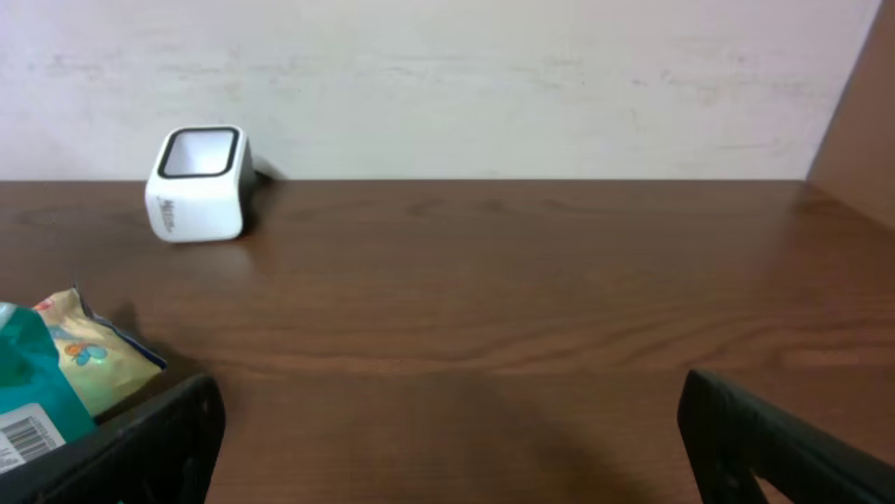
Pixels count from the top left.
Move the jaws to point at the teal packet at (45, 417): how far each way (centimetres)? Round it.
left 16 / down 7
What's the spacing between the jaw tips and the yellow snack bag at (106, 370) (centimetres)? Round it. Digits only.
24
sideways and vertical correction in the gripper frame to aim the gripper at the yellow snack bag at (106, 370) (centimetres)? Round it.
left 19 / down 9
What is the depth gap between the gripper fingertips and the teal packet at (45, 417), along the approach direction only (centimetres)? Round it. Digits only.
7
